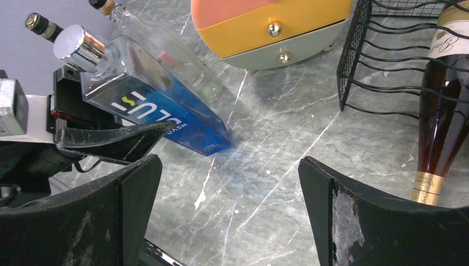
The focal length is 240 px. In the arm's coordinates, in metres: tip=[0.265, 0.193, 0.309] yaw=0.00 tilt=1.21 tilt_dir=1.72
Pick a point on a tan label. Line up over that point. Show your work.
Tan label: pixel (428, 182)
Spot straight below the gripper: (301, 192)
Offset right in the image: about 0.172 m
Offset up in the image: about 0.004 m
Image right, in the arm's axes = (cos(yaw), sin(yaw)) = (cos(0.00), sin(0.00)) = (1.000, 0.000)
Image up, in the arm's axes = (-sin(yaw), cos(yaw)) = (0.000, 1.000)
Move = offset right * image right + offset up * image up = 0.172 * (1.000, 0.000) + 0.004 * (0.000, 1.000) = (0.172, 0.004) m
Goal = tip + move = (0.265, 0.193) + (0.172, 0.004) = (0.437, 0.197) m
Length of the move = sqrt(0.172^2 + 0.004^2) = 0.172 m
Lined up already (within 0.02 m)? 0.172 >= 0.02, so no
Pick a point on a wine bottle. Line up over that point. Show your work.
Wine bottle: pixel (443, 123)
Spot straight below the gripper: (301, 192)
Offset right in the image: about 0.201 m
Offset up in the image: about 0.079 m
Image right, in the arm's axes = (cos(yaw), sin(yaw)) = (cos(0.00), sin(0.00)) = (1.000, 0.000)
Image up, in the arm's axes = (-sin(yaw), cos(yaw)) = (0.000, 1.000)
Move = offset right * image right + offset up * image up = 0.201 * (1.000, 0.000) + 0.079 * (0.000, 1.000) = (0.201, 0.079) m
Goal = tip + move = (0.265, 0.193) + (0.201, 0.079) = (0.466, 0.272) m
Length of the move = sqrt(0.201^2 + 0.079^2) = 0.216 m
Lined up already (within 0.02 m)? 0.216 >= 0.02, so no
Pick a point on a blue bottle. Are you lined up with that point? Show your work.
Blue bottle: pixel (131, 87)
Spot straight below the gripper: (301, 192)
Offset right in the image: about -0.124 m
Offset up in the image: about 0.091 m
Image right, in the arm's axes = (cos(yaw), sin(yaw)) = (cos(0.00), sin(0.00)) = (1.000, 0.000)
Image up, in the arm's axes = (-sin(yaw), cos(yaw)) = (0.000, 1.000)
Move = offset right * image right + offset up * image up = -0.124 * (1.000, 0.000) + 0.091 * (0.000, 1.000) = (-0.124, 0.091) m
Goal = tip + move = (0.265, 0.193) + (-0.124, 0.091) = (0.141, 0.284) m
Length of the move = sqrt((-0.124)^2 + 0.091^2) = 0.154 m
Lined up (within 0.02 m)? 0.154 >= 0.02, so no
